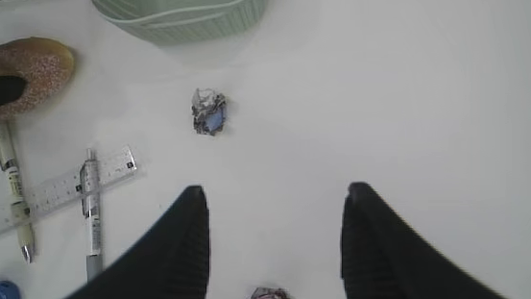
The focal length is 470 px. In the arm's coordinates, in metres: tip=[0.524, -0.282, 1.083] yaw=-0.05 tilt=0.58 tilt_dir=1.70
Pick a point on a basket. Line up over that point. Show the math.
Basket: at (174, 16)
Where the gripper would land: (305, 175)
Offset right in the picture ≈ -0.098 m
Offset up in the picture ≈ 0.125 m
Picture right, in the arm's axes = (cos(yaw), sin(yaw)) = (cos(-0.05), sin(-0.05)) = (0.999, -0.050)
Picture up, in the arm's axes = (-sin(yaw), cos(yaw)) = (0.050, 0.999)
Move = offset right × picture right + offset up × picture up = -0.098 × (0.999, -0.050) + 0.125 × (0.050, 0.999) = (-0.092, 0.130) m
Target = tip + move = (0.524, -0.282) + (-0.092, 0.130) = (0.432, -0.152) m
Distance to move = √((-0.092)² + 0.130²) = 0.159 m
Already lined up (within 0.02 m)? 0.159 ≥ 0.02, so no
